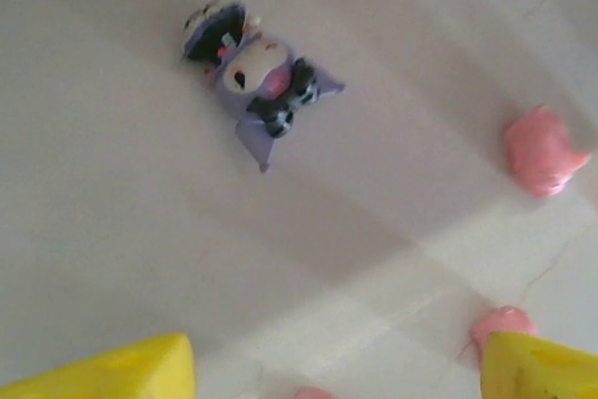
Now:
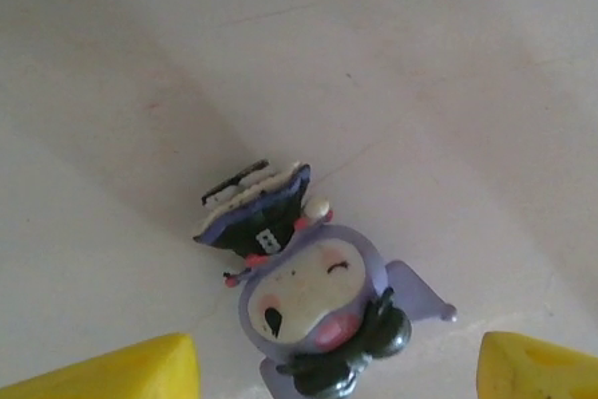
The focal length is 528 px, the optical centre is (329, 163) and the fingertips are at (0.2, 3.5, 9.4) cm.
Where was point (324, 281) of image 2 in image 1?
[265, 54]
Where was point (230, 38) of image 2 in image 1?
out of view
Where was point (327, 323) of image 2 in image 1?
[271, 77]
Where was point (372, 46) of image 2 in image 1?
out of view
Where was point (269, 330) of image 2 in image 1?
[238, 86]
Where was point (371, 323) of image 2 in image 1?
[295, 80]
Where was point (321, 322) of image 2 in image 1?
[267, 76]
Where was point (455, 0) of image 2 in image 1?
out of view
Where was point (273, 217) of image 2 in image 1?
[230, 25]
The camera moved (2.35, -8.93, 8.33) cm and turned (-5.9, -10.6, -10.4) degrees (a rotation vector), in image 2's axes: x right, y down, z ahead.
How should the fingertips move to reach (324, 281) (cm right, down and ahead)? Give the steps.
Match in image 1: (265, 54)
Lens distortion: small
Corrected for the turn = (265, 54) rotated by (5.9, 10.6, 10.4) degrees = (388, -5)
Shift in y = -5 − 281 = -286 px
Pixels from centre = -5 − 163 = -168 px
Depth = (focal length × move down − pixels from centre × move ahead) / shift = (528 × (-8.93) − (-168) × 8.33) / (-286) = (-4715.04 − (-1399.44)) / (-286) = -3315.6 / (-286) = 11.6 cm
Right of the camera = (x − centre x) × depth / focal length = (324 − 329) × 11.6 / 528 = -0.1 cm
Down from the camera = (y − centre y) × depth / focal length = (281 − 163) × 11.6 / 528 = 2.6 cm
From the fingertips = (right, down, depth) − fingertips = (-0.1, 2.6, 11.6) − (0.2, 3.5, 9.4) = (-0.3, -0.9, 2.2) cm
Would closing now pinch that exact spot? no
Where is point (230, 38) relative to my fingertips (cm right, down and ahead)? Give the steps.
Match in image 1: out of view, so can't triangulate
Estimated depth ≈ 13.6 cm
Right of the camera = (x − centre x) × depth / focal length = (230 − 329) × 13.6 / 528 = -2.5 cm
Down from the camera = (y − centre y) × depth / focal length = (38 − 163) × 13.6 / 528 = -3.2 cm
From the fingertips = (right, down, depth) − fingertips = (-2.5, -3.2, 13.6) − (0.2, 3.5, 9.4) = (-2.7, -6.7, 4.2) cm
Would closing now pinch that exact spot? no
